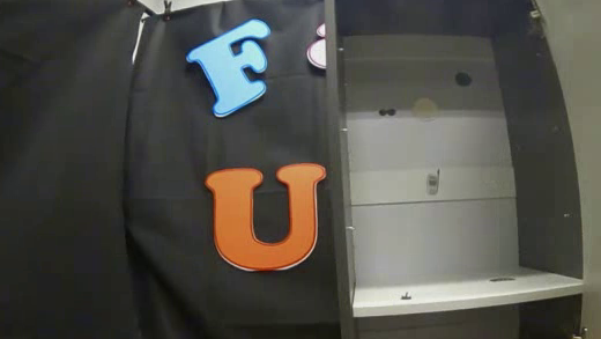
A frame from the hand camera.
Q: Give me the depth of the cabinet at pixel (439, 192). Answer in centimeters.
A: 66.9
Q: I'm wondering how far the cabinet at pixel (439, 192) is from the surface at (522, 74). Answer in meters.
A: 0.308
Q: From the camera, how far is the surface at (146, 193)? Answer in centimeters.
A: 91.7
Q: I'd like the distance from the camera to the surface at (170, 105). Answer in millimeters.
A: 1008
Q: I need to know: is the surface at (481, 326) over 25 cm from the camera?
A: yes
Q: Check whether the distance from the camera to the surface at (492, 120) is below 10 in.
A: no
